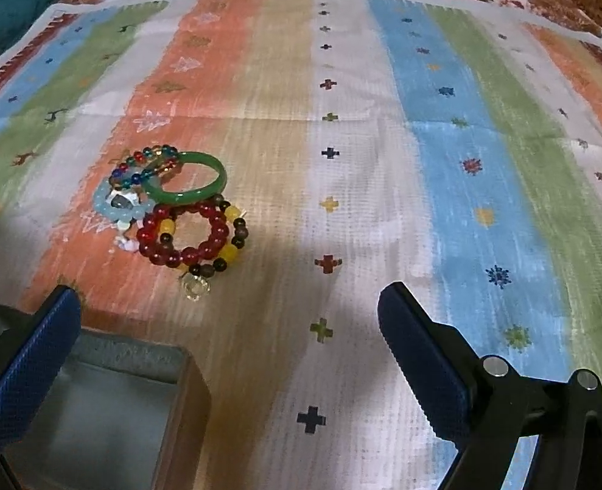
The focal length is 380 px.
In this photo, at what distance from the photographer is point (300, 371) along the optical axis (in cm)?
21.8

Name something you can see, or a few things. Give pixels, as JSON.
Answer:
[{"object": "multicoloured bead bracelet", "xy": [143, 162]}, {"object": "red bead bracelet", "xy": [193, 242]}, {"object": "pale blue bead bracelet", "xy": [114, 211]}, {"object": "green bangle", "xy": [187, 180]}]

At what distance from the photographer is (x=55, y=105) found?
1.264 feet

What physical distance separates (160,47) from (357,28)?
30.1 centimetres

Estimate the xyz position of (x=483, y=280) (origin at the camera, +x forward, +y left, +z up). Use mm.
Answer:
(262, -139, -31)

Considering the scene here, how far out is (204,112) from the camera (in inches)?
14.68

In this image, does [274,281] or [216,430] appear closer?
[216,430]

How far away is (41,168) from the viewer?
0.32 m

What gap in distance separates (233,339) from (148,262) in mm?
90

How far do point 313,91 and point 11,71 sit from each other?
1.759 feet

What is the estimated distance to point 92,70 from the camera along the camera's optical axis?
0.43 meters

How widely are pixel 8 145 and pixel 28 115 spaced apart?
0.200ft

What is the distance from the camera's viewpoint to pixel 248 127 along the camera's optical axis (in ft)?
1.17

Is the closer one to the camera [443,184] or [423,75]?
[443,184]

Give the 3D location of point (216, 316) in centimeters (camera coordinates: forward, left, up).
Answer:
(24.4, 5.5, -4.9)

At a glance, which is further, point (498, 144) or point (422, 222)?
point (498, 144)

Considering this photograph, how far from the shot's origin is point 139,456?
0.599ft

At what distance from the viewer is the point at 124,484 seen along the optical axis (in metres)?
0.17
